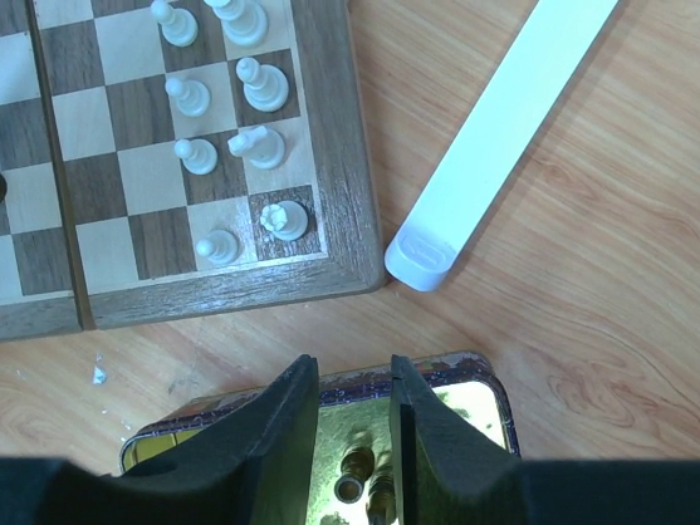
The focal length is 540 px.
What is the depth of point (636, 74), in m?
0.248
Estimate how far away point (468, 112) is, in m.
0.258
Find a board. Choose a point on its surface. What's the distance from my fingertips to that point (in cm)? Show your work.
Where the fingertips would meet: at (353, 369), depth ≈ 14.9 cm
Board: at (147, 207), depth ≈ 25.4 cm
Ahead = object depth - fingertip depth = 25.4 - 14.9 = 10.5 cm
Right of the fingertips ≈ -10.1 cm
Down from the fingertips ≈ -6.2 cm
Total distance = √(ahead² + right² + down²) = √(10.5² + (-10.1)² + (-6.2)²) = 15.8 cm
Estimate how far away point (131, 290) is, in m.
0.259
